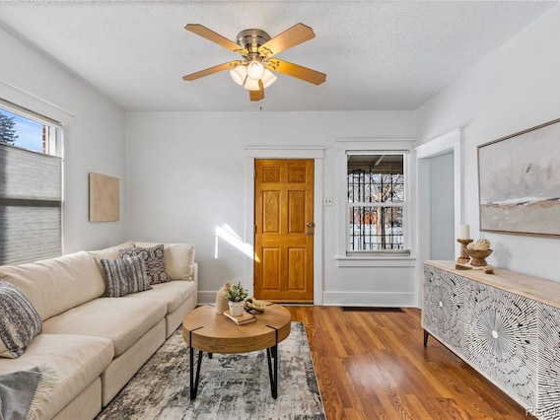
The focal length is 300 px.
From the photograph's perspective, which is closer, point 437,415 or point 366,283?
point 437,415

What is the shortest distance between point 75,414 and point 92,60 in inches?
111

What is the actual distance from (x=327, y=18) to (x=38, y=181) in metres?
2.81

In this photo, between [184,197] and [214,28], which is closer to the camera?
[214,28]

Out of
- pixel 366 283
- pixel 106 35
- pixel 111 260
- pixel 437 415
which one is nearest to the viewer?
pixel 437 415

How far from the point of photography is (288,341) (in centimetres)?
299

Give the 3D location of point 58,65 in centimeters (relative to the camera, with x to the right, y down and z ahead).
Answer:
(-212, -138, 286)

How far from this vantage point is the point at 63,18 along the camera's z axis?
216 cm

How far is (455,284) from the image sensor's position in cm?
247

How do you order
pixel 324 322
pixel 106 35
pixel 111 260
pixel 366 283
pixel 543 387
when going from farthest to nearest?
pixel 366 283 → pixel 324 322 → pixel 111 260 → pixel 106 35 → pixel 543 387

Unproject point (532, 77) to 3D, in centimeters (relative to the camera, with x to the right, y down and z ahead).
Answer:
(187, -98, 228)

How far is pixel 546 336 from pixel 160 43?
325 centimetres

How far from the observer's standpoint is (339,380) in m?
2.35

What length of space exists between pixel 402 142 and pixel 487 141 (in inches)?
59.2

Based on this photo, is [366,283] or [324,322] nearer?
[324,322]

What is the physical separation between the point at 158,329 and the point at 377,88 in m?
3.38

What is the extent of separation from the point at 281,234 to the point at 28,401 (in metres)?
3.20

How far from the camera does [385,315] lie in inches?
152

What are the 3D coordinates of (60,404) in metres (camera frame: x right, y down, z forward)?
(-1.10, 0.98, 1.50)

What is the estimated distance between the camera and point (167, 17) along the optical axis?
7.04 feet

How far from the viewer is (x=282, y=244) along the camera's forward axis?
4.29 meters

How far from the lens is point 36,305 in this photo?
2150 mm

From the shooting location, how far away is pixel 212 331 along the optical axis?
203 cm
